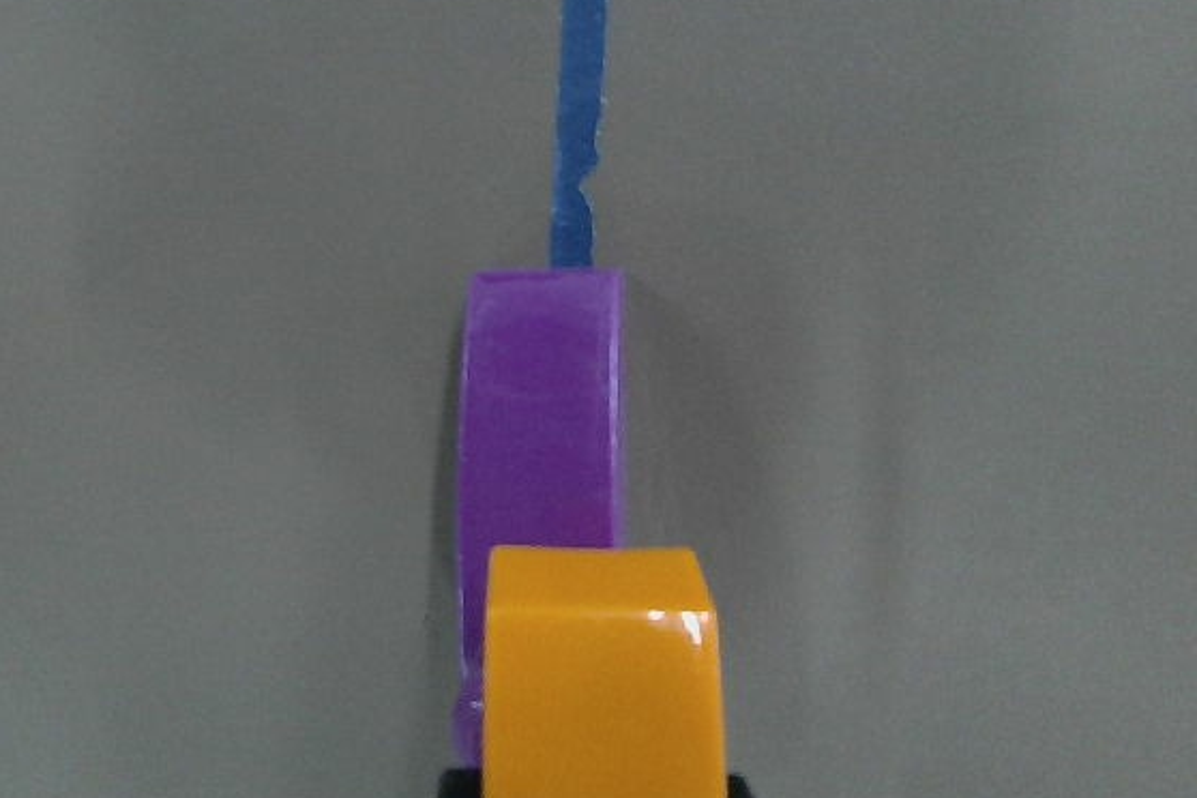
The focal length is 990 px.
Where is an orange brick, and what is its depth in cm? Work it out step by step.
Location: (599, 668)
Endpoints: (483, 677), (721, 677)
Size in the image = 721 - 483 = 238 px
Actual size ≈ 3.1 cm
Distance = focal length * actual size / size in the image = 990 * 3.1 / 238 = 12.9 cm
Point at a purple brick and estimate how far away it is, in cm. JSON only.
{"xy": [541, 423], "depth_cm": 19.0}
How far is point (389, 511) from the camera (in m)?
0.230
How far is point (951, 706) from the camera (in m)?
0.212
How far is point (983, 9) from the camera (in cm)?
20.3
